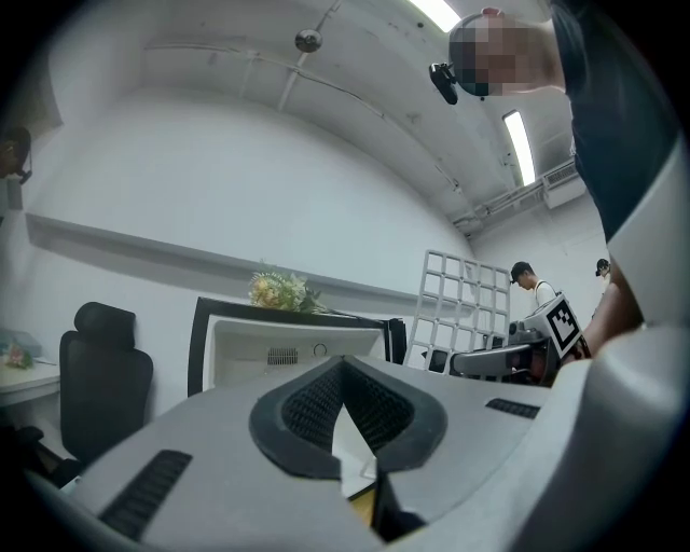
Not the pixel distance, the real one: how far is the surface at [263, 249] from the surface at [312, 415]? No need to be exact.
about 791 mm
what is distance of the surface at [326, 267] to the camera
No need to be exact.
about 895 mm
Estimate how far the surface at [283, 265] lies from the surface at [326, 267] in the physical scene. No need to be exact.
about 236 mm
